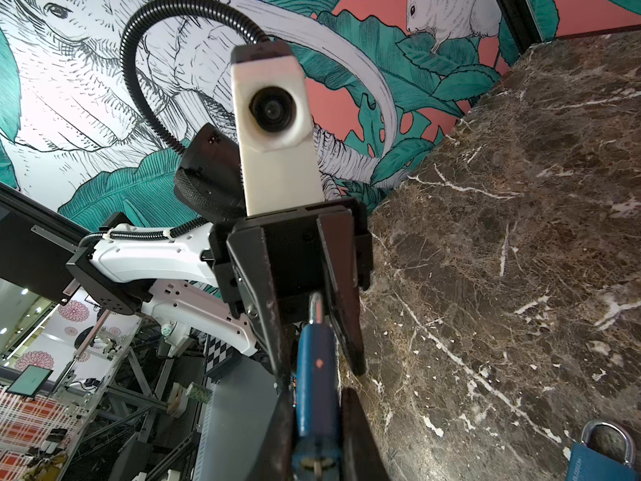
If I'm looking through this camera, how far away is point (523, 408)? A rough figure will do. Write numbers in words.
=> Twenty-nine centimetres
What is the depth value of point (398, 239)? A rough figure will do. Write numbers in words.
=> Fifty-eight centimetres
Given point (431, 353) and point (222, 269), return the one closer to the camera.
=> Point (222, 269)
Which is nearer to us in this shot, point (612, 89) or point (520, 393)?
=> Point (520, 393)
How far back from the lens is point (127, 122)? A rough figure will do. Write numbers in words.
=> Fifty-eight centimetres
